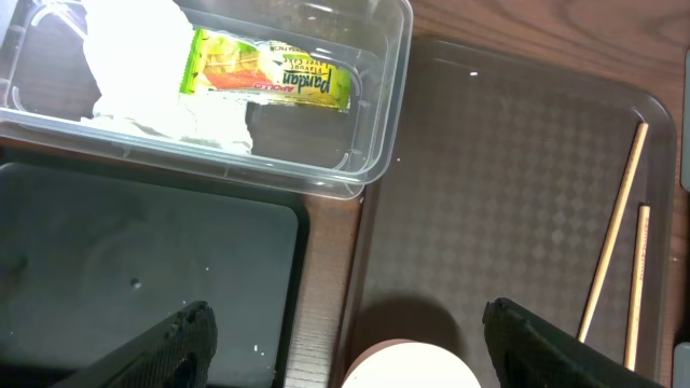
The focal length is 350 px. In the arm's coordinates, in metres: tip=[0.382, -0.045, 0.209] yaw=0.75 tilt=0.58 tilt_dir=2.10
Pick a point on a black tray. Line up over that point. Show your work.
Black tray: at (492, 197)
Where the gripper would land: (311, 260)
Error right in the picture: about 0.170 m
Error up in the picture: about 0.059 m
Picture right, in the arm's axes = (cos(yaw), sin(yaw)) = (cos(0.75), sin(0.75)) = (0.732, 0.682)
Picture up, in the arm's axes = (-sin(yaw), cos(yaw)) = (-0.682, 0.732)
Move = error right * picture right + error up * picture up = 0.170 * (0.732, 0.682) + 0.059 * (-0.682, 0.732) = (0.084, 0.159) m
New position = tip + move = (0.382, -0.045) + (0.084, 0.159) = (0.466, 0.114) m
Length of the move = sqrt(0.084^2 + 0.159^2) = 0.180 m
Lined up before moving (within 0.02 m)? 0.180 >= 0.02, so no
